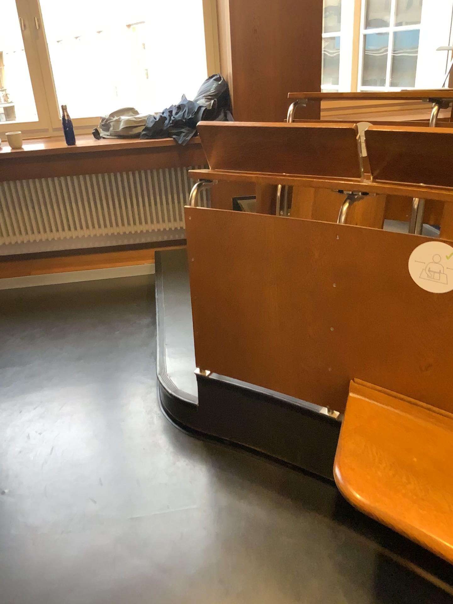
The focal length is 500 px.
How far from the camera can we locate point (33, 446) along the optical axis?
2133 mm

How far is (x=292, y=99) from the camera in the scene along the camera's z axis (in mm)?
3389

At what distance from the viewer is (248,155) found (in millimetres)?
1648

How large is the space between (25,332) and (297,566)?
2171mm

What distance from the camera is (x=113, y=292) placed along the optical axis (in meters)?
3.54

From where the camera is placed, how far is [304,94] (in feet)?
11.1

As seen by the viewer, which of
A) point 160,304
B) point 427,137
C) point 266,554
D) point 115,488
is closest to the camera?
point 427,137

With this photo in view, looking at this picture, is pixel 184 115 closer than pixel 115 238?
Yes

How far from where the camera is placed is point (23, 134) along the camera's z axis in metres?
3.76

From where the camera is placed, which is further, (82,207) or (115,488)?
(82,207)

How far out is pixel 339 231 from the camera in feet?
4.66

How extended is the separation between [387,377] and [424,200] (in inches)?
27.2

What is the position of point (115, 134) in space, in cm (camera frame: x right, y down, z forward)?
(-80, -117, 366)

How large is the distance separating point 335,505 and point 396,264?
89 centimetres

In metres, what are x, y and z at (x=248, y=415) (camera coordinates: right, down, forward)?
(0.09, 0.46, 1.92)

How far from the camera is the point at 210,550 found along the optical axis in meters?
1.63

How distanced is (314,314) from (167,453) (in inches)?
36.0

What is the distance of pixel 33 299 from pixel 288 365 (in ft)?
7.79

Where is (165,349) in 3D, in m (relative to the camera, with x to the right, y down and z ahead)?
(-0.30, 0.26, 2.46)

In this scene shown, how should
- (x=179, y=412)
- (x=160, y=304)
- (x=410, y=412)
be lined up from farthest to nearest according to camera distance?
(x=160, y=304) > (x=179, y=412) > (x=410, y=412)

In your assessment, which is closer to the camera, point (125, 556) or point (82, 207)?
point (125, 556)

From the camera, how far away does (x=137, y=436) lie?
7.07ft

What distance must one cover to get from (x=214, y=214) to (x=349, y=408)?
74 cm
